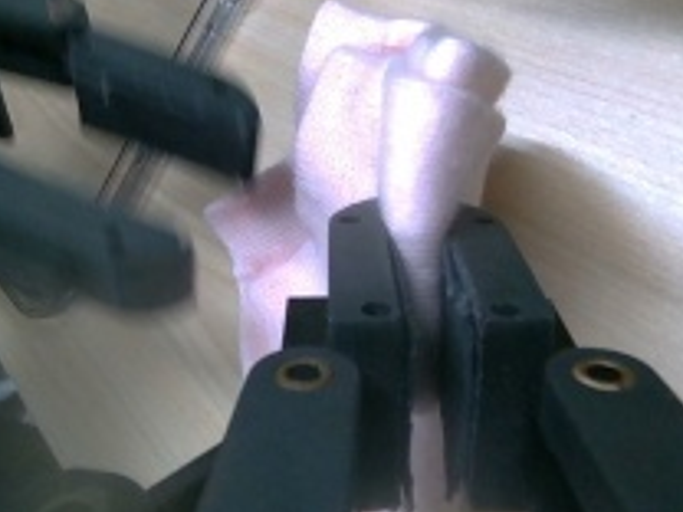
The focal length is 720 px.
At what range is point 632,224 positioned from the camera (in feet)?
0.427

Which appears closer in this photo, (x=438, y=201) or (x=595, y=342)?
(x=438, y=201)

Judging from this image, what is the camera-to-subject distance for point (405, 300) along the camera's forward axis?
92 mm

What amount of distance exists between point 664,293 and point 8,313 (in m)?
0.228

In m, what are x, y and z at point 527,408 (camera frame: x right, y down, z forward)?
(0.020, 0.016, 0.077)

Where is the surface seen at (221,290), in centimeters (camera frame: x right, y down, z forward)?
(-3.2, 0.9, 19.5)

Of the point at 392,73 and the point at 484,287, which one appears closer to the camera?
the point at 484,287

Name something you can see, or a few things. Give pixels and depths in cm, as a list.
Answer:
- pink cloth [385, 132]: 10.2 cm

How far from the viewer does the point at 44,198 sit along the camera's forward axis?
11.4cm

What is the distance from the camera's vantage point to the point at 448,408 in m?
0.087

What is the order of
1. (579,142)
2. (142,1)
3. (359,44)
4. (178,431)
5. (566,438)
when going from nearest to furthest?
(566,438), (359,44), (579,142), (178,431), (142,1)

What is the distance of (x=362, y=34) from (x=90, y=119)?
2.50 inches

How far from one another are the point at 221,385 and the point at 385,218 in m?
0.102

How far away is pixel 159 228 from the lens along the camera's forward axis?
12.0 centimetres

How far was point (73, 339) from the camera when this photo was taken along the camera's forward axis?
0.233 meters

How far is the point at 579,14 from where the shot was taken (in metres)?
0.148

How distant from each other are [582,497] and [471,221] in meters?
0.044

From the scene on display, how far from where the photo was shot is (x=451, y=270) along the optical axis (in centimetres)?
9.0
